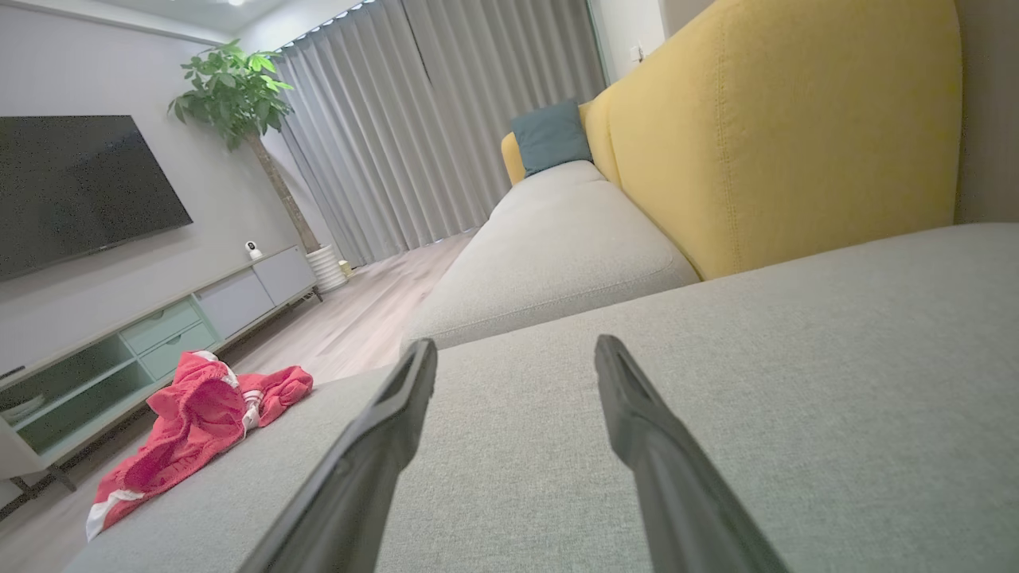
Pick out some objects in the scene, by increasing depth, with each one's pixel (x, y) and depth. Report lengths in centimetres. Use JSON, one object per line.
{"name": "yellow and gray sofa", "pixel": [762, 133], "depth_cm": 47.0}
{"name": "red clothing", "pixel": [206, 409], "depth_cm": 50.2}
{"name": "tv cabinet", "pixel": [87, 388], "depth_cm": 168.4}
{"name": "teal pillow", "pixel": [554, 135], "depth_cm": 259.9}
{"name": "green potted tree", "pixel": [234, 92], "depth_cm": 283.6}
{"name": "white plant pot", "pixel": [323, 262], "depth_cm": 339.2}
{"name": "gray curtain", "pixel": [403, 111], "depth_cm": 353.5}

